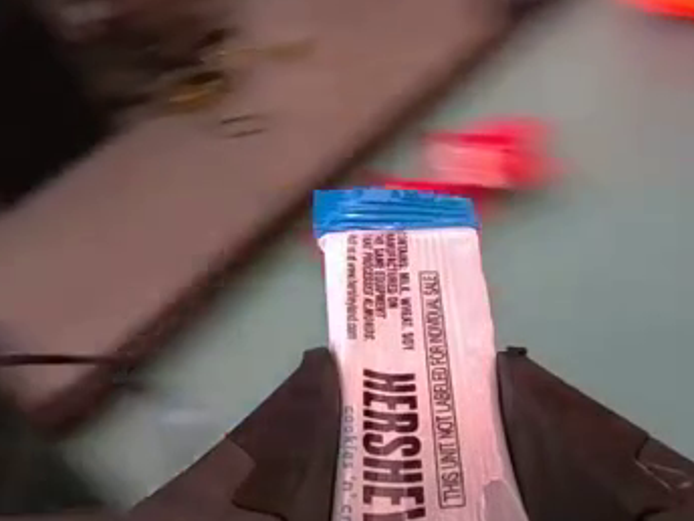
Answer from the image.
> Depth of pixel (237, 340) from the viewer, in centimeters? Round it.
41 cm
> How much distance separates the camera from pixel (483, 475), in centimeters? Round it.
9 cm
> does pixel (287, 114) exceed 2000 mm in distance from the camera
Yes
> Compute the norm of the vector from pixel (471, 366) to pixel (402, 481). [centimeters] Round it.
2 cm
